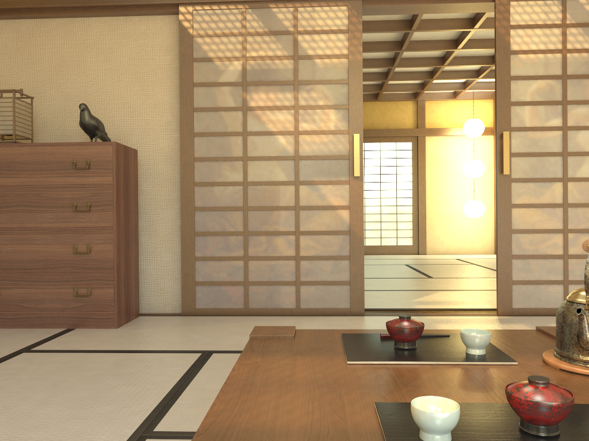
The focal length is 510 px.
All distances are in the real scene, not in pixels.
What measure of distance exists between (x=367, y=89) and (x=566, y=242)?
232 inches

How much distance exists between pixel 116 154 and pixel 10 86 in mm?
1330

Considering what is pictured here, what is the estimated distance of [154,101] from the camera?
150 inches

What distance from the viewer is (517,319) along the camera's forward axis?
11.2 ft

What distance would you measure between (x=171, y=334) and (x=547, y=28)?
10.7 ft

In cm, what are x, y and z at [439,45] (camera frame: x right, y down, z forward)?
(190, -230, 670)

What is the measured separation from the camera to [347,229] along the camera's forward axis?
3652 millimetres

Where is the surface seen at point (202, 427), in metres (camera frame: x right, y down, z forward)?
(-0.15, 0.35, 0.85)

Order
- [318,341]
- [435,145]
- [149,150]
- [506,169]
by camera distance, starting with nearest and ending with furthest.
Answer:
1. [318,341]
2. [506,169]
3. [149,150]
4. [435,145]

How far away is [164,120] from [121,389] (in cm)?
227

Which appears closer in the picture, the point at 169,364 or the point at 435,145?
the point at 169,364

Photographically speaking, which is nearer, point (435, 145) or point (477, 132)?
point (477, 132)

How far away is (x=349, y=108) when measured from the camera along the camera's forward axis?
3638 mm

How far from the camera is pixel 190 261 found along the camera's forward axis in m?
3.70

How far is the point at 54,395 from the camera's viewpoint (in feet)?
6.59

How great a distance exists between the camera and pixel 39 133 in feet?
12.6

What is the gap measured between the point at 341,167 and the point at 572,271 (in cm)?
177

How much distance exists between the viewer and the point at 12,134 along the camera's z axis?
3.36 m

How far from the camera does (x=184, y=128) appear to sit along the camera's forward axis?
369 cm

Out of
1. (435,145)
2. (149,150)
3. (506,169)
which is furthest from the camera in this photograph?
(435,145)

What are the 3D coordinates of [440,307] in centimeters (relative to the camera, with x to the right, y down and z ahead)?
(112, 67, 390)

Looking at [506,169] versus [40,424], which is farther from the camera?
[506,169]

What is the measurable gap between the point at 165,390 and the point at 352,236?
1.93 metres
